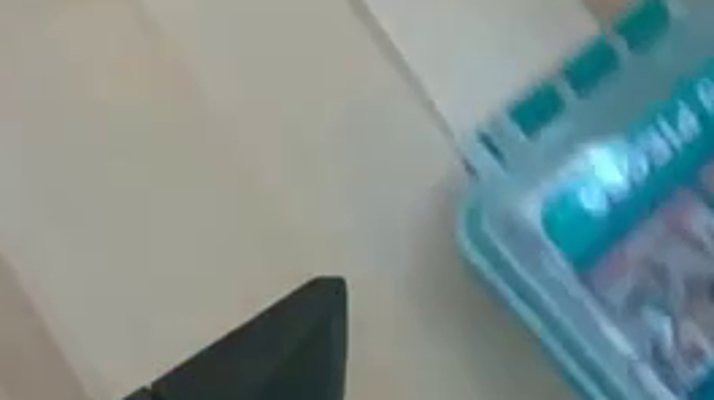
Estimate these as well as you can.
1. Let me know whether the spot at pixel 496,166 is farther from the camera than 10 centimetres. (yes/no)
Yes
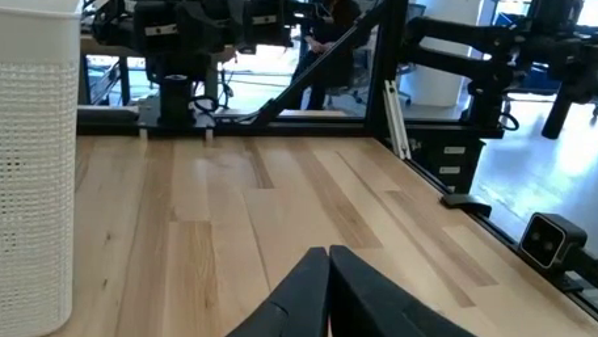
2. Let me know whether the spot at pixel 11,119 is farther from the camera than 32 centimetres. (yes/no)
No
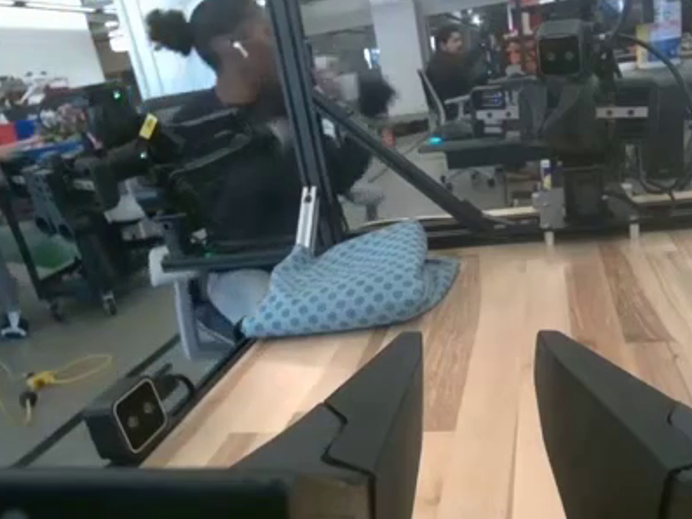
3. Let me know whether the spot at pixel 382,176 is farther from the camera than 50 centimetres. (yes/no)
Yes
